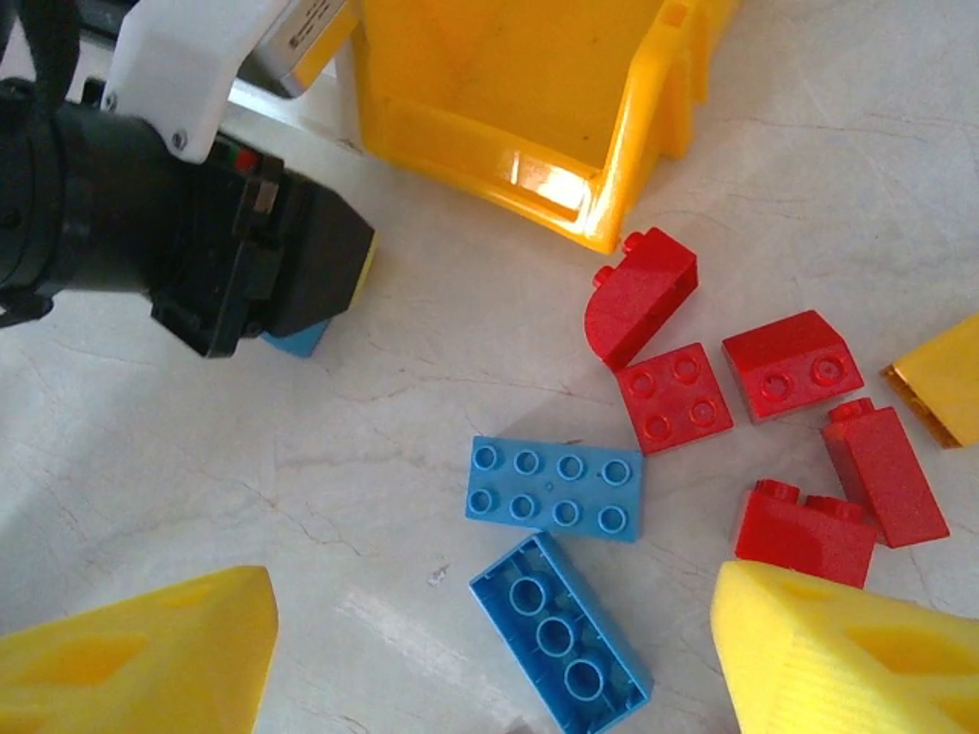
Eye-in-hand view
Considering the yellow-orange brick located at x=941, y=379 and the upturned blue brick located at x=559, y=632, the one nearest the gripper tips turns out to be the upturned blue brick.
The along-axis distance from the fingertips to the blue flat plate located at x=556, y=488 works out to 10.7 centimetres.
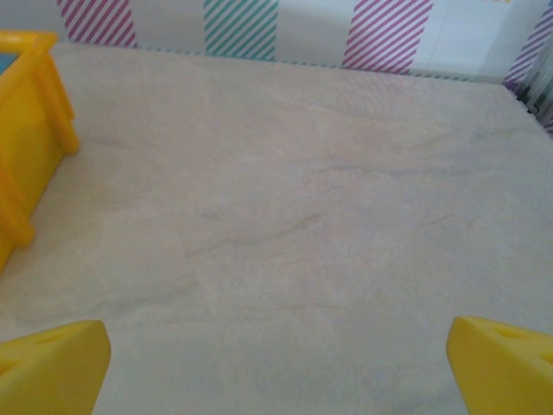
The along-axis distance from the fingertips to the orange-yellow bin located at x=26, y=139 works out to 13.6 centimetres.
